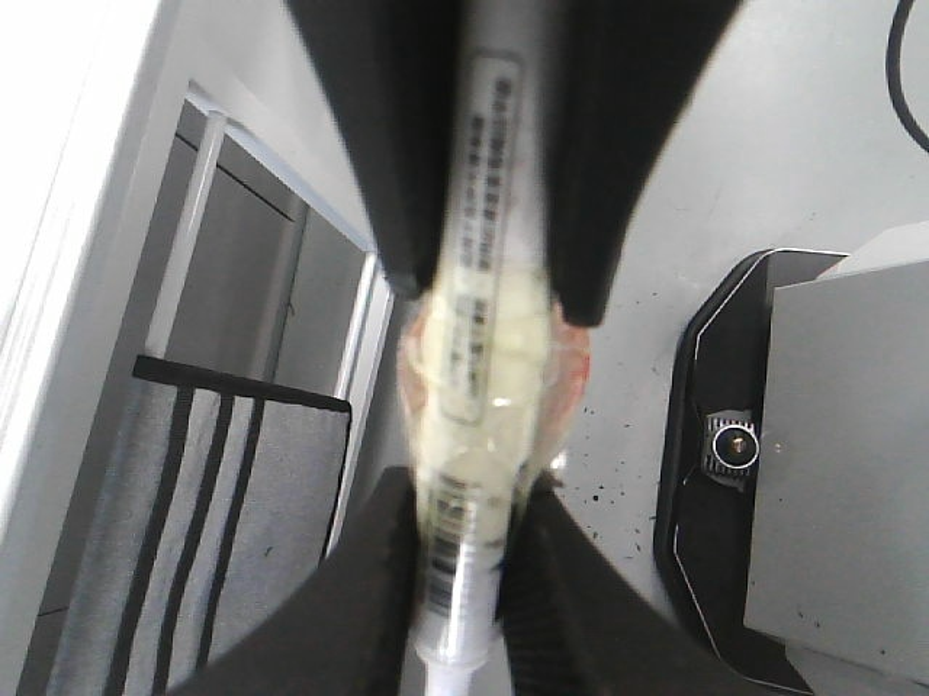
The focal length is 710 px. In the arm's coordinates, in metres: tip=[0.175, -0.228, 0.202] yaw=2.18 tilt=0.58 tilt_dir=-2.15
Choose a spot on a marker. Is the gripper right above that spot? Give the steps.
Marker: at (485, 274)
Where the gripper would land: (462, 522)
Offset right in the picture ≈ 0.010 m
Offset up in the picture ≈ 0.031 m
Picture right, in the arm's axes = (cos(yaw), sin(yaw)) = (cos(2.18), sin(2.18)) = (-0.572, 0.820)
Picture up, in the arm's axes = (-sin(yaw), cos(yaw)) = (-0.820, -0.572)
Move = offset right × picture right + offset up × picture up = 0.010 × (-0.572, 0.820) + 0.031 × (-0.820, -0.572) = (-0.031, -0.010) m
New position = tip + move = (0.175, -0.228) + (-0.031, -0.010) = (0.144, -0.238) m
Length of the move = √((-0.031)² + (-0.010)²) = 0.033 m
Lined up (within 0.02 m)? 0.033 ≥ 0.02, so no
